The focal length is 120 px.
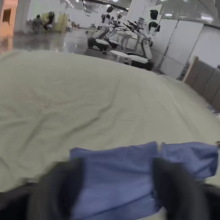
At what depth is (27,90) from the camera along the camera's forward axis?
37.9cm

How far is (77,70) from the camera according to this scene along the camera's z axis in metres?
0.64

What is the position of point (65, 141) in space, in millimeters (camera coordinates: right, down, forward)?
(-109, 76, 272)

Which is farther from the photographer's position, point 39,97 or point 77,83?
point 77,83

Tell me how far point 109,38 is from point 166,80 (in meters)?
4.51

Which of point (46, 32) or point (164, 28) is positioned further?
point (46, 32)

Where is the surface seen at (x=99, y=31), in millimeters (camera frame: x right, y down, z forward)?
(-381, -2558, 3285)

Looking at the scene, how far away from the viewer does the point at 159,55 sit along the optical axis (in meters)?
3.39

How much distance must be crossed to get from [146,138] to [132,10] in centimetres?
652.6

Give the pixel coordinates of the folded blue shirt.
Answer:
[125, 179]

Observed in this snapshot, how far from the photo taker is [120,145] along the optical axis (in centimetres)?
30.5

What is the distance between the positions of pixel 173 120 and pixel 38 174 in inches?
20.92

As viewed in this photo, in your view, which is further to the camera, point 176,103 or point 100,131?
point 176,103

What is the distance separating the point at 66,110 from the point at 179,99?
0.71 metres

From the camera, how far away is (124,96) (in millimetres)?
529

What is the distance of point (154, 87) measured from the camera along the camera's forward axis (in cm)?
75.5

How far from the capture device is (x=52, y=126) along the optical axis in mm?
293

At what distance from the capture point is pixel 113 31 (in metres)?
4.34
